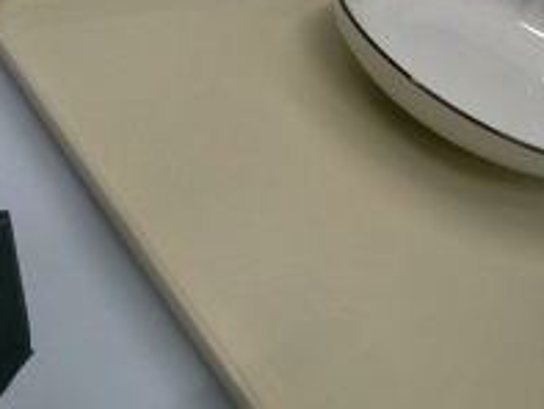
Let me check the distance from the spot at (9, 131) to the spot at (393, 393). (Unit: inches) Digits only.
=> 6.7
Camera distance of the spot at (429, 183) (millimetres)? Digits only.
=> 262
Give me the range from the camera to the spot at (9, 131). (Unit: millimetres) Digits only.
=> 229
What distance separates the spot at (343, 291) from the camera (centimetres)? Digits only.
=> 21.5
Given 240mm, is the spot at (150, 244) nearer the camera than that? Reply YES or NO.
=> YES
